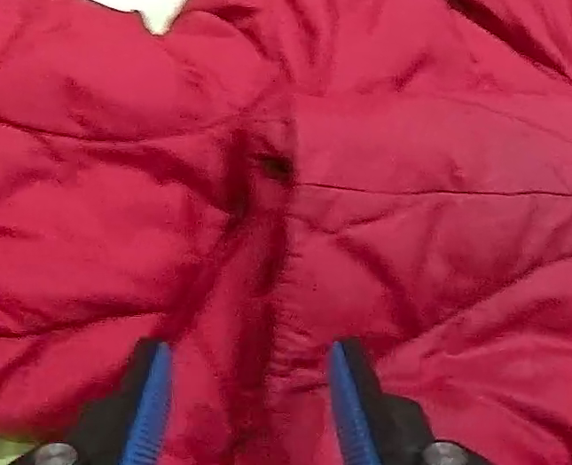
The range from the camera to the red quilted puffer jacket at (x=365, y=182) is one hundred forty-four millimetres.
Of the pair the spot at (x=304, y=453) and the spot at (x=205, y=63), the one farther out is the spot at (x=205, y=63).
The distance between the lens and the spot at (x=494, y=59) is two hundred forty-four millimetres.
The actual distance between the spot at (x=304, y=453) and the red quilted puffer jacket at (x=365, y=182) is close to seventy-two millimetres.
